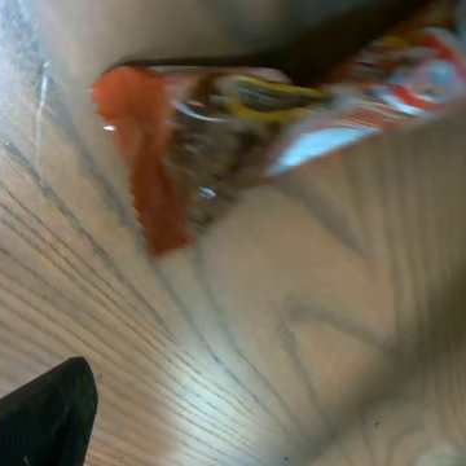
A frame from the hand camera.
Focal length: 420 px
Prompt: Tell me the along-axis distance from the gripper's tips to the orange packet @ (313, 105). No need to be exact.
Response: 2 in.

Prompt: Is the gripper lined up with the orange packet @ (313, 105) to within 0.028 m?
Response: No.

